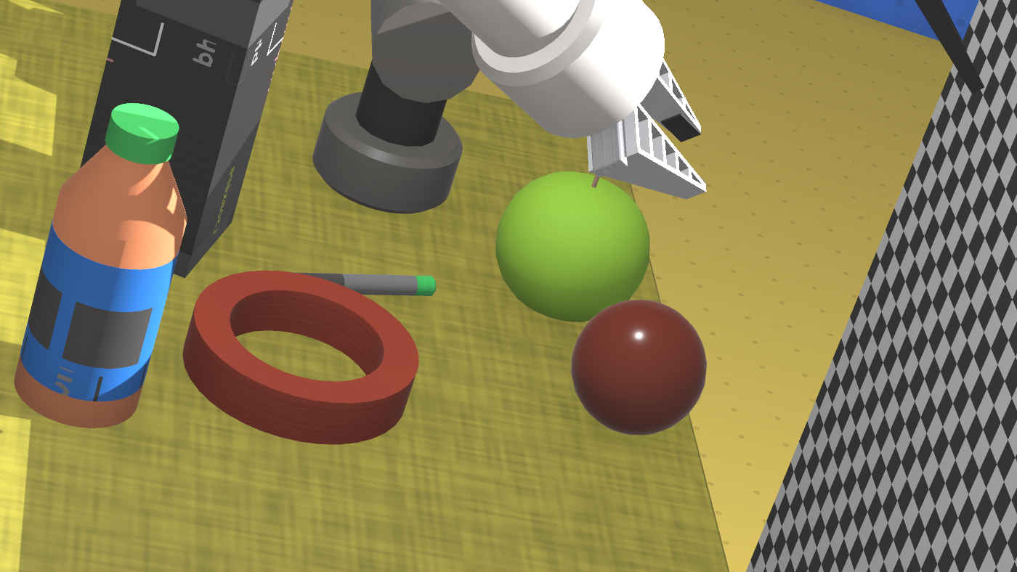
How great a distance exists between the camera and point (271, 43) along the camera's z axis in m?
1.44

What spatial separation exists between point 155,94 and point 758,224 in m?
1.88

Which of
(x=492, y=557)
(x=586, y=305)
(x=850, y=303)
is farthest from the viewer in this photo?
(x=850, y=303)

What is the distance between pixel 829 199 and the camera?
3346mm

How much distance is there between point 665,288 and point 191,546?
5.949 feet

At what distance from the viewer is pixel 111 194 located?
1277mm

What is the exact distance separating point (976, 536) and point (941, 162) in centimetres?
26.3

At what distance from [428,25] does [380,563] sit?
33.8 cm

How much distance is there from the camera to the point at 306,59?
67.02 inches

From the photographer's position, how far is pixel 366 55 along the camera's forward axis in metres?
3.32

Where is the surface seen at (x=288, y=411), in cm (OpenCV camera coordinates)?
(-10.2, 5.8, 135.9)

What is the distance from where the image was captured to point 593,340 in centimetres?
142.6

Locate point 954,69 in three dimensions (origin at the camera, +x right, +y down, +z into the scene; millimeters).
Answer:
(267, -130, 1759)

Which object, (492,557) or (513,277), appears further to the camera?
(513,277)

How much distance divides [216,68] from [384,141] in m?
0.18

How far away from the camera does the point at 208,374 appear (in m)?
1.37

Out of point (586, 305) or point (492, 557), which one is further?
point (586, 305)

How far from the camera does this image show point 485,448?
1408 mm

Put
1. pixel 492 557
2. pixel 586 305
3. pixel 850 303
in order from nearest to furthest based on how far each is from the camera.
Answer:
pixel 492 557 → pixel 586 305 → pixel 850 303

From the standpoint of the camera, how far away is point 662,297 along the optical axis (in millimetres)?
3043

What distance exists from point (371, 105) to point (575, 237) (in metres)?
0.15

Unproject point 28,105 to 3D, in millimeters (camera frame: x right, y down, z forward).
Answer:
(-255, -96, 1563)

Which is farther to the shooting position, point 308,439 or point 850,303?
point 850,303
